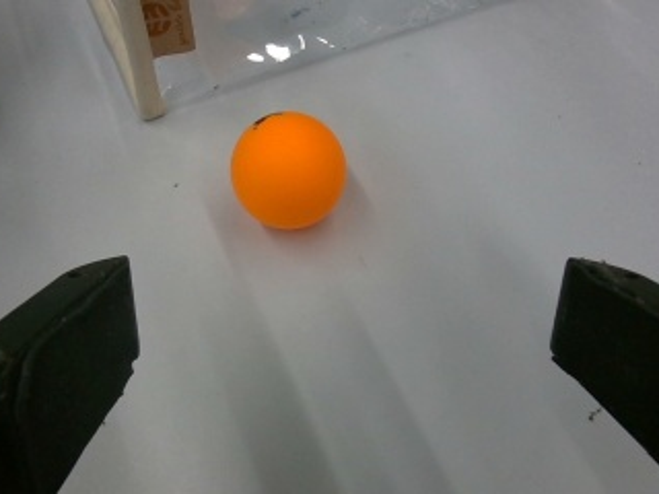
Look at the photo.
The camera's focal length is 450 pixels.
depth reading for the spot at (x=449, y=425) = 5.5 inches
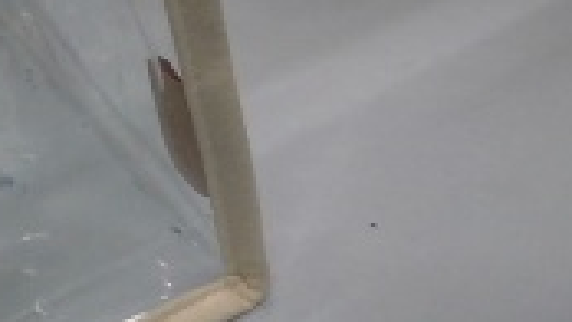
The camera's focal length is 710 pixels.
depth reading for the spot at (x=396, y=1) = 11.3 inches
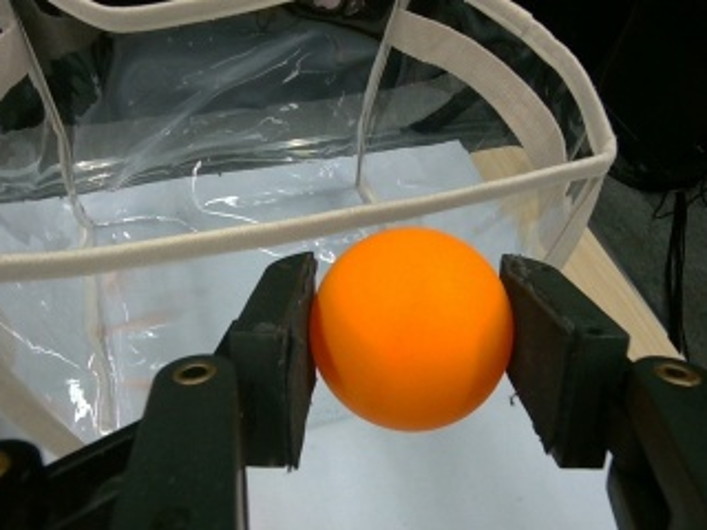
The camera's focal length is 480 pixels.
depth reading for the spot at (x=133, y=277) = 14.3 inches
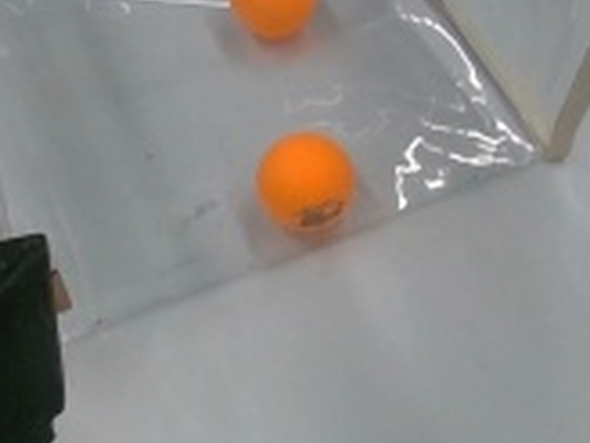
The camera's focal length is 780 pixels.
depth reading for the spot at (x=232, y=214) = 13.2 inches
